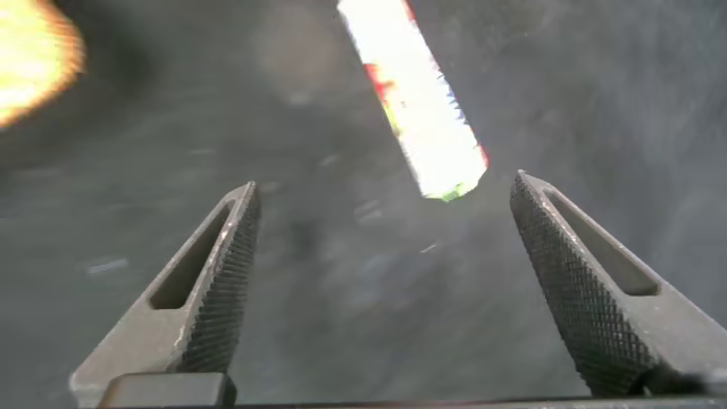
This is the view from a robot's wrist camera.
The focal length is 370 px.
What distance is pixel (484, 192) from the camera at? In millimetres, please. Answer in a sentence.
The z-distance from the camera to pixel (484, 192) is 228 millimetres.
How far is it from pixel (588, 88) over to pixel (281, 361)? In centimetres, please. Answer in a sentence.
Measured in 3D, the distance from pixel (588, 88) to pixel (281, 361) is 29.2 centimetres.
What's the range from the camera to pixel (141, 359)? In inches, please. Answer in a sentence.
Pixel (141, 359) appears at a camera distance of 2.7 inches.
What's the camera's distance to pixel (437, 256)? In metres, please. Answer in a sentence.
Measured from the camera, pixel (437, 256) is 0.208 metres away.
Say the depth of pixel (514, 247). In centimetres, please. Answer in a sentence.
From the viewpoint of this photo, pixel (514, 247) is 22.7 centimetres away.
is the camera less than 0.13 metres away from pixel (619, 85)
No
